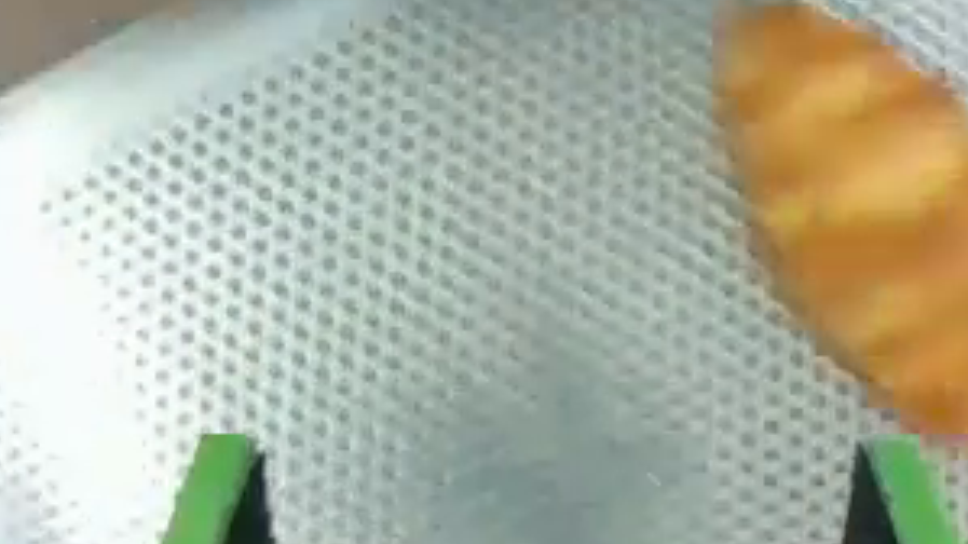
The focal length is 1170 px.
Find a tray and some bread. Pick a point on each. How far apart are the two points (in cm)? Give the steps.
Tray: pixel (428, 286), depth ≈ 33.5 cm
Bread: pixel (882, 215), depth ≈ 29.2 cm
Difference in the image plane ≈ 12.2 cm
Depth difference = 33.5 − 29.2 = 4.3 cm
Total distance = √(difference in the image plane² + depth difference²) = √(12.2² + 4.3²) = 12.9 cm
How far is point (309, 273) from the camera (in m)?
0.335
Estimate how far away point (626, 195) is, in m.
0.340
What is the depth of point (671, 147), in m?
0.342
